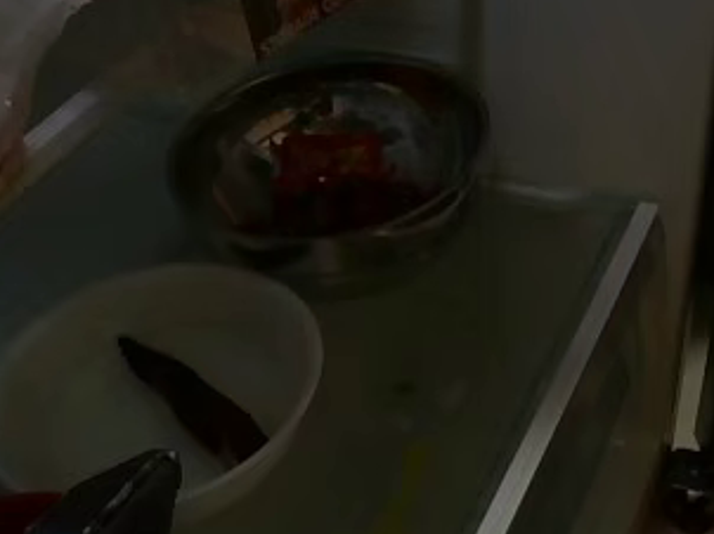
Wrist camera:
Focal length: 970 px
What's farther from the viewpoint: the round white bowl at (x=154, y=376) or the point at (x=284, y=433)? the round white bowl at (x=154, y=376)
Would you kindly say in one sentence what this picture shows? The picture shows a dim view of a pale bowl with a dark elongated object in it and a metal bowl with red contents, both resting on a flat surface.
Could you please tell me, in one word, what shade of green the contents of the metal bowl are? Red
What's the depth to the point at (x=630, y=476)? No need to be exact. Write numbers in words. twenty-seven inches
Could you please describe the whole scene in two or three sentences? In a dimly lit space, a pale round bowl holding a long dark object sits on a flat surface with a light-coloured edge strip. Behind it is a shiny metal bowl with something red inside. Part of a dark gripper shows at the lower left, and a pale upright surface is in the background.
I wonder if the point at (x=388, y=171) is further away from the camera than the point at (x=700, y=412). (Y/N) N
